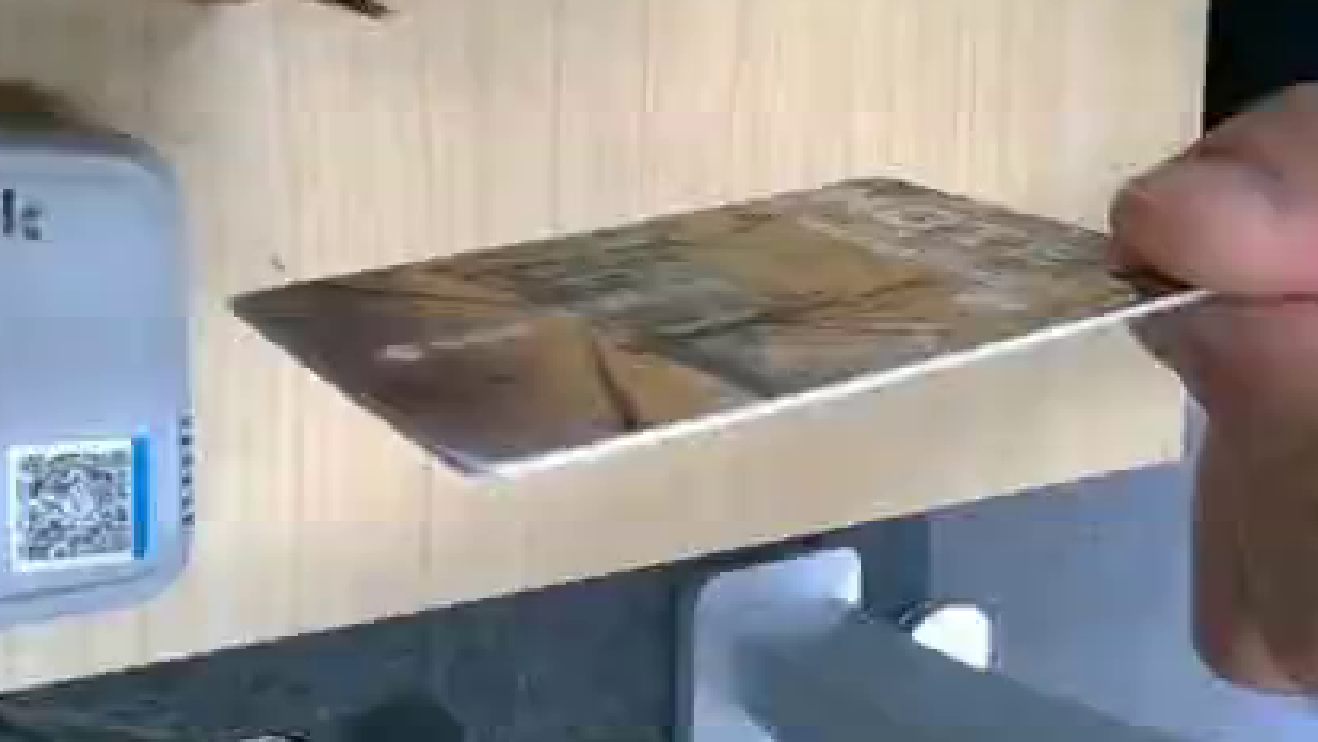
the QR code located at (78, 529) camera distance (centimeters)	24.3
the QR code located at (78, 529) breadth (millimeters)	22
